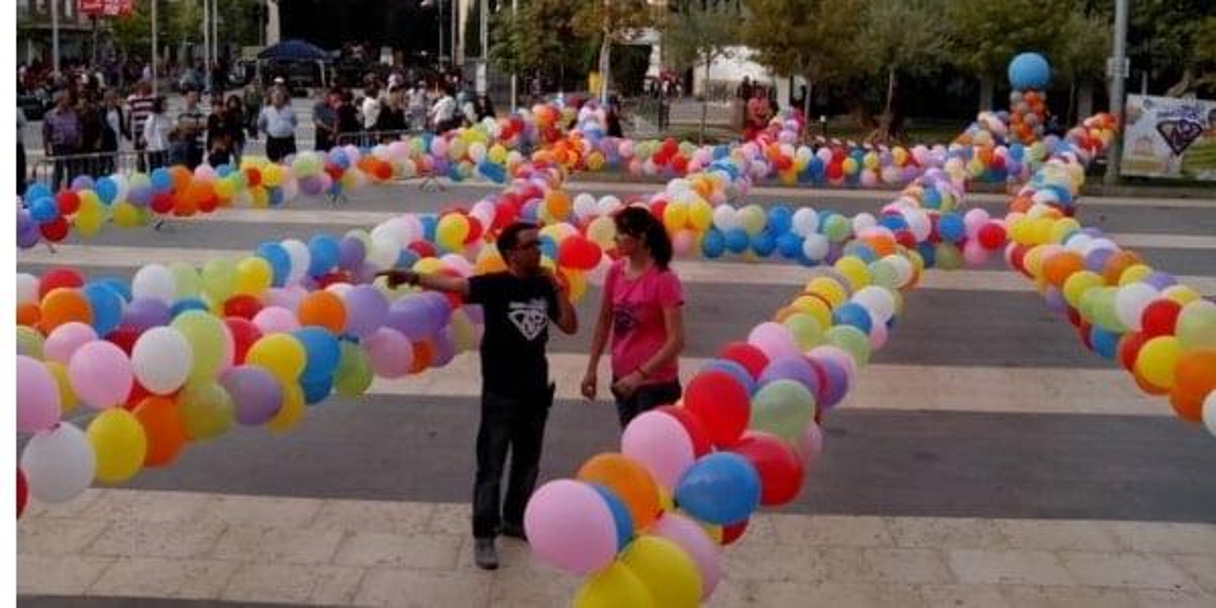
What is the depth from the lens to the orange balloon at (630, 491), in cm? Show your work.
Opposite edges: (592, 456), (660, 514)
Real span across the line of sight ≈ 28.8 cm
Span in pixels = √((660 − 592)² + (514 − 456)²) = 89 px
Focal length ≈ 1380 px
Distance = focal length × real span / span in pixels = 1380 × 28.8 / 89 = 446.6 cm
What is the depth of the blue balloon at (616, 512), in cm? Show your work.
Opposite edges: (592, 482), (620, 552)
Real span across the line of sight ≈ 22.8 cm
Span in pixels = √((620 − 592)² + (552 − 482)²) = 75 px
Distance = focal length × real span / span in pixels = 1380 × 22.8 / 75 = 419.5 cm
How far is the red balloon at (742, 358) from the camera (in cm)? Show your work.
Opposite edges: (724, 345), (763, 370)
Real span across the line of sight ≈ 19.7 cm
Span in pixels = √((763 − 724)² + (370 − 345)²) = 46 px
Distance = focal length × real span / span in pixels = 1380 × 19.7 / 46 = 591.0 cm
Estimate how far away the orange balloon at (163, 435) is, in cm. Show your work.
Opposite edges: (151, 396), (166, 464)
Real span across the line of sight ≈ 27.9 cm
Span in pixels = √((166 − 151)² + (464 − 396)²) = 70 px
Distance = focal length × real span / span in pixels = 1380 × 27.9 / 70 = 550.0 cm
